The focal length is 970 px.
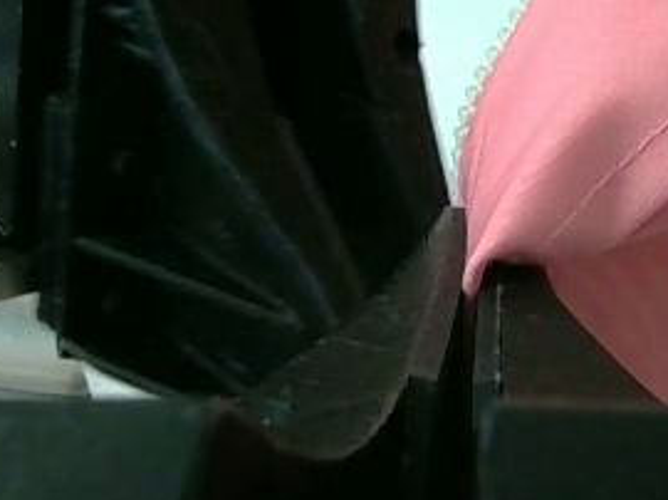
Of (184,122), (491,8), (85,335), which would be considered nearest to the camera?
(184,122)

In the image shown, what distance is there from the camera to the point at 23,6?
18.3 cm

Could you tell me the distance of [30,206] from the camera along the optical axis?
200mm

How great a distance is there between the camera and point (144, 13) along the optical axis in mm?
168

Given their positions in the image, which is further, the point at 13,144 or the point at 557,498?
the point at 13,144

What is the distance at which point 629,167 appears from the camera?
0.385ft

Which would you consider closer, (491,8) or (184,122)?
(184,122)

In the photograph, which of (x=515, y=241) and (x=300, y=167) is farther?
(x=300, y=167)

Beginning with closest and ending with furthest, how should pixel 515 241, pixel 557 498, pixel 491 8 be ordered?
pixel 557 498 → pixel 515 241 → pixel 491 8

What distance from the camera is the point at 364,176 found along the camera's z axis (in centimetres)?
19.2

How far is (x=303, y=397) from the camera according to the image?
8.3cm

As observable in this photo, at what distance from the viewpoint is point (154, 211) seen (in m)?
0.190

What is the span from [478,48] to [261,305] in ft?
1.210

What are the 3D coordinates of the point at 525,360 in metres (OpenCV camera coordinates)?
(0.017, 0.010, 0.089)

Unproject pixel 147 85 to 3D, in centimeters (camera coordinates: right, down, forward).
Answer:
(-3.3, -3.0, 17.9)

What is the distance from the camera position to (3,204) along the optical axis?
202mm

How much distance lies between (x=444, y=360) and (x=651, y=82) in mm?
49

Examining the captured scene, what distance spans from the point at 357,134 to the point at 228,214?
31 millimetres

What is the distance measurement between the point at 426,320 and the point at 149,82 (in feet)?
0.313

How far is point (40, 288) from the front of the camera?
0.670 ft

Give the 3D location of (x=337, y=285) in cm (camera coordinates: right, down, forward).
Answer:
(0.1, 0.6, 17.3)

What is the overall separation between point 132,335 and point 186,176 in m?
0.035

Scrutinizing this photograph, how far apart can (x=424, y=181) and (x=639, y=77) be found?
7.7 cm
